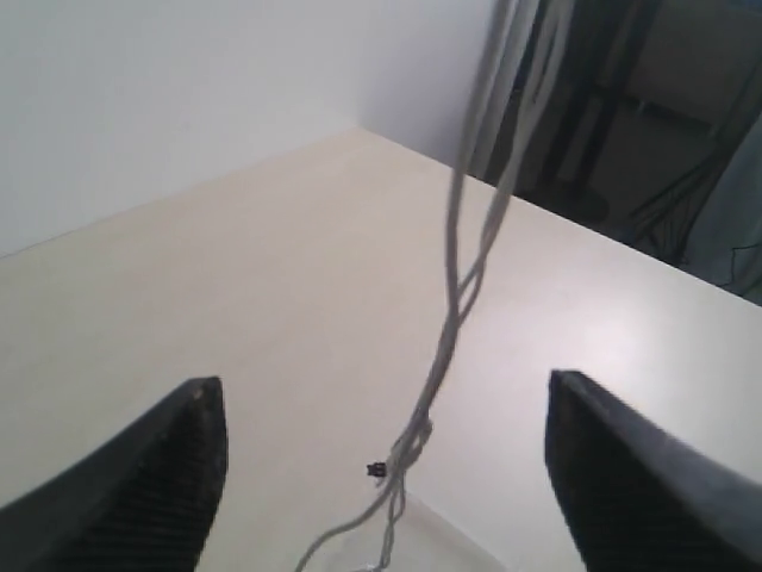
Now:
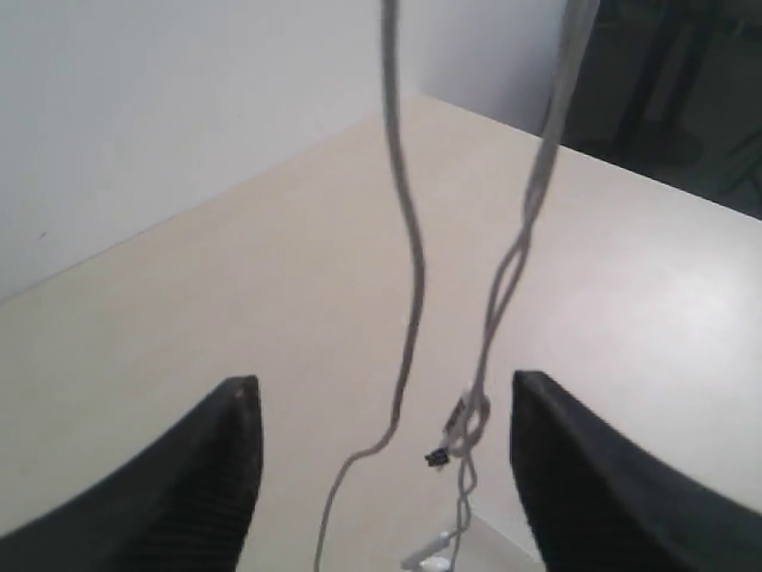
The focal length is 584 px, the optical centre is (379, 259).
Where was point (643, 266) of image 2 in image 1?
[554, 290]
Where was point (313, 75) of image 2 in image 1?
[262, 97]
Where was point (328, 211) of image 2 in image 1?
[269, 224]
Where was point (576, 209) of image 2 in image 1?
[498, 238]
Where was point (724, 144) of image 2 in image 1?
[627, 206]
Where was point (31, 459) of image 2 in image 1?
out of view
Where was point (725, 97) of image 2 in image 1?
[628, 164]
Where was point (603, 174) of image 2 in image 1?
[521, 211]
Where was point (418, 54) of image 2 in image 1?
[360, 91]
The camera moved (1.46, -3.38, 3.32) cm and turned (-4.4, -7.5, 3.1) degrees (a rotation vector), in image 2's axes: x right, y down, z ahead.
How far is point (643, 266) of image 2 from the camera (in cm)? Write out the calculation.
In image 1: (554, 290)
Lens distortion: small
Corrected for the turn = (554, 290) rotated by (4.4, 7.5, -3.1) degrees = (641, 233)
Disparity in y = 233 - 266 = -33 px
Pixels from centre = 233 - 259 = -26 px
Depth = (focal length * move down - pixels from centre * move ahead) / disparity = (584 * (-3.38) - (-26) * 3.32) / (-33) = (-1973.92 - (-86.32)) / (-33) = -1887.6 / (-33) = 57.2 cm
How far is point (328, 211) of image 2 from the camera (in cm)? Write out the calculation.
In image 1: (269, 224)
Lens distortion: small
Corrected for the turn = (269, 224) rotated by (4.4, 7.5, -3.1) degrees = (343, 183)
Disparity in y = 183 - 211 = -28 px
Pixels from centre = 183 - 259 = -76 px
Depth = (focal length * move down - pixels from centre * move ahead) / disparity = (584 * (-3.38) - (-76) * 3.32) / (-28) = (-1973.92 - (-252.32)) / (-28) = -1721.6 / (-28) = 61.5 cm
